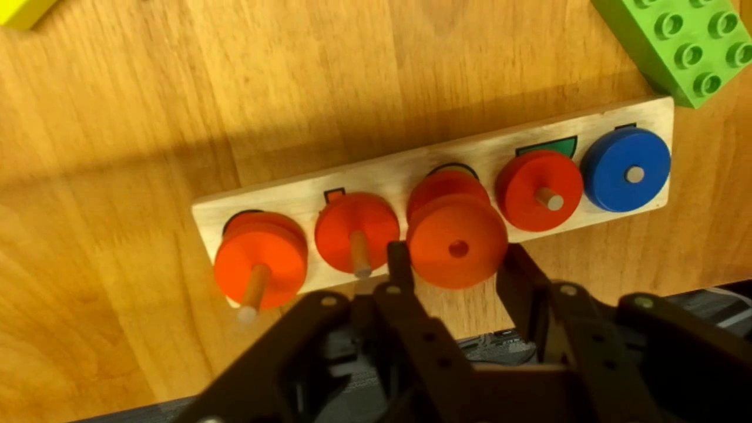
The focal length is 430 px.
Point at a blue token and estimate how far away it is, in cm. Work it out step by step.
Pixel: (623, 182)
Endpoints: (597, 140), (654, 197)
Apparent size = √((654 - 597)² + (197 - 140)²) = 81 px
Actual size ≈ 3.6 cm
Distance = focal length × actual size / apparent size = 430 × 3.6 / 81 = 19.1 cm
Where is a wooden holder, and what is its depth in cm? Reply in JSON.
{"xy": [376, 170], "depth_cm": 17.9}
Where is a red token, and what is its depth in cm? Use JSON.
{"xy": [443, 184], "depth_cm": 17.0}
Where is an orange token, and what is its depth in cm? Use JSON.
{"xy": [452, 226], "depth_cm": 15.3}
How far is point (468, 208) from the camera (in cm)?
15.1
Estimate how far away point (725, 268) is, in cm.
23.6
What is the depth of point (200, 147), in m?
0.18
